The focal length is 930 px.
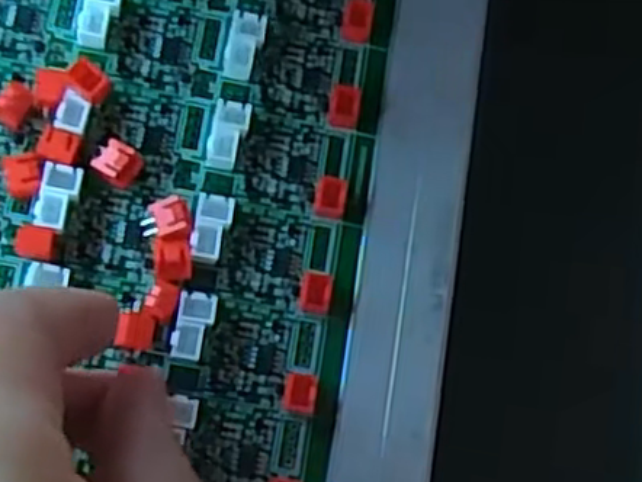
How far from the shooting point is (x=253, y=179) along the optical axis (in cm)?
21.1

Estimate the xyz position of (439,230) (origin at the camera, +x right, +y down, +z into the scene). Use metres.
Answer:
(0.027, -0.002, 0.214)

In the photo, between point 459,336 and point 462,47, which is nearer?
point 462,47

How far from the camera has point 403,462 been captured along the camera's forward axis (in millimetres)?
202

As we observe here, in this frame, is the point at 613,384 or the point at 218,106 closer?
the point at 218,106

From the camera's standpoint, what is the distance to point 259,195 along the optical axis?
0.690 ft

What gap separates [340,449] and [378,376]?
0.018 meters

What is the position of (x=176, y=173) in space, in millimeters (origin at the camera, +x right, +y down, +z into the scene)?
(-33, -15, 208)

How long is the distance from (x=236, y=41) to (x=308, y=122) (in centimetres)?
2.5

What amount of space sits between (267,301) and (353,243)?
2.4cm

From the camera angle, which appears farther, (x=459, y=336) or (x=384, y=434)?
(x=459, y=336)

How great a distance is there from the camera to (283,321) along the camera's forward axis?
206 mm

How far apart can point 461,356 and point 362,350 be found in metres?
0.268

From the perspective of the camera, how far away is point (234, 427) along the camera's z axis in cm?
19.8

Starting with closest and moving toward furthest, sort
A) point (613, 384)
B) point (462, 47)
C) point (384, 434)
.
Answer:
point (384, 434)
point (462, 47)
point (613, 384)

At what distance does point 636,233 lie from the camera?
17.51 inches

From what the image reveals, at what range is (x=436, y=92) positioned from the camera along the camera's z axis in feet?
0.722

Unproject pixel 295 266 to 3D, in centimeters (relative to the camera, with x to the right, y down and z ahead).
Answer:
(-0.6, 0.6, 20.8)

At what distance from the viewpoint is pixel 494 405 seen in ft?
1.510

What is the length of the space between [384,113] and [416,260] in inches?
1.41

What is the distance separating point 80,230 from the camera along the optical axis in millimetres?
201

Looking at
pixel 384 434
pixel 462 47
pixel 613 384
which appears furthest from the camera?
pixel 613 384

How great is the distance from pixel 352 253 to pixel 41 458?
0.354ft
